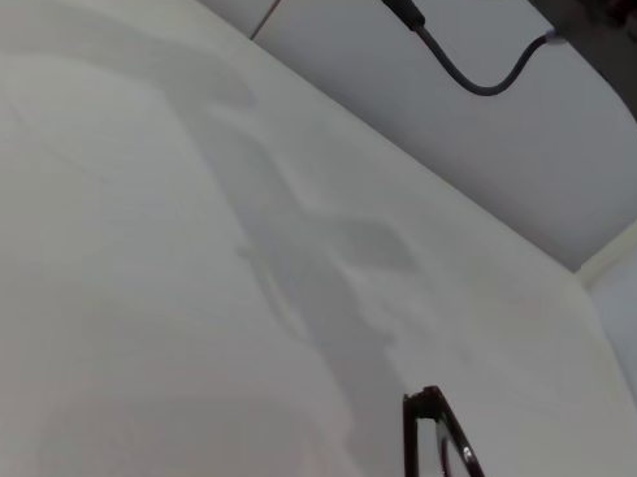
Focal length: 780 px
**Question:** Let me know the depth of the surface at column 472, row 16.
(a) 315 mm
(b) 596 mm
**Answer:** (b) 596 mm

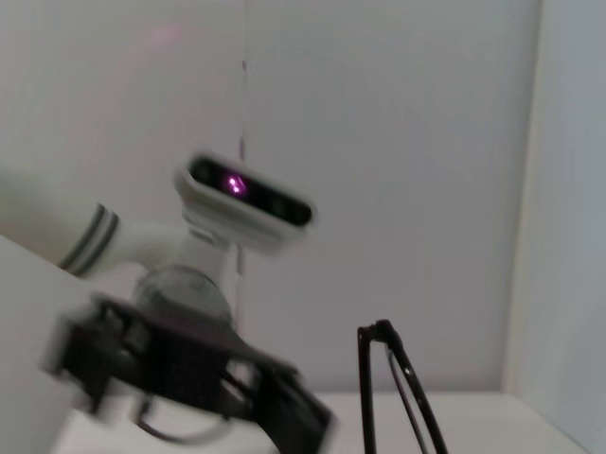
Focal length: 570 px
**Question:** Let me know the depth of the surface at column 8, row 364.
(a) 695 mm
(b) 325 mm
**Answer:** (a) 695 mm

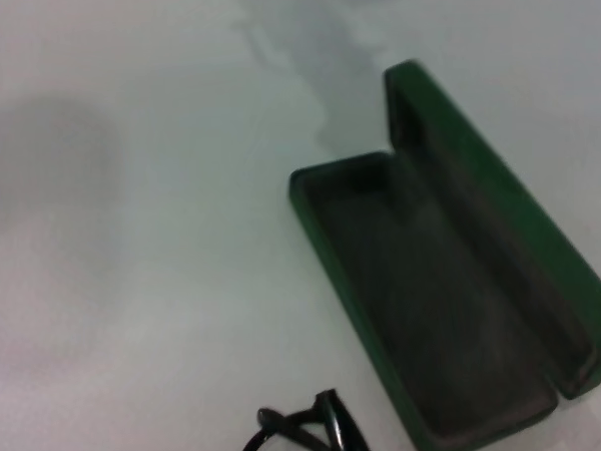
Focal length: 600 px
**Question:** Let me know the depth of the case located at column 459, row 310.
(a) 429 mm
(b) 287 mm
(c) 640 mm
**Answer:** (b) 287 mm

